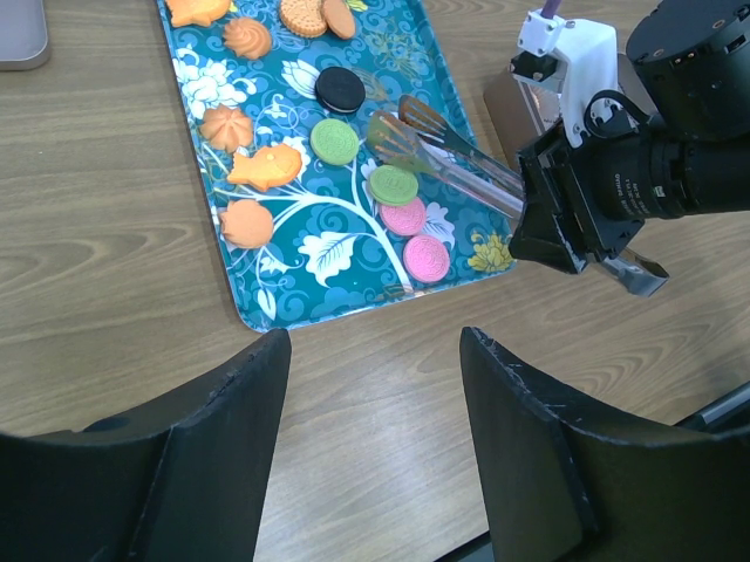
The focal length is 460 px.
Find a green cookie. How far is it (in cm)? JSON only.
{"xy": [334, 141], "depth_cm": 40.7}
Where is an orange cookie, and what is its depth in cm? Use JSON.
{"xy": [274, 166], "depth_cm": 37.3}
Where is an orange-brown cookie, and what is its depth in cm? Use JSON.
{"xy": [246, 35], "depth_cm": 39.8}
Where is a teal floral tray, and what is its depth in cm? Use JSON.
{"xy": [329, 264], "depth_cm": 38.0}
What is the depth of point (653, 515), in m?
0.052
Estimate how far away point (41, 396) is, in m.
0.288
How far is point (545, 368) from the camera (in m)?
0.434
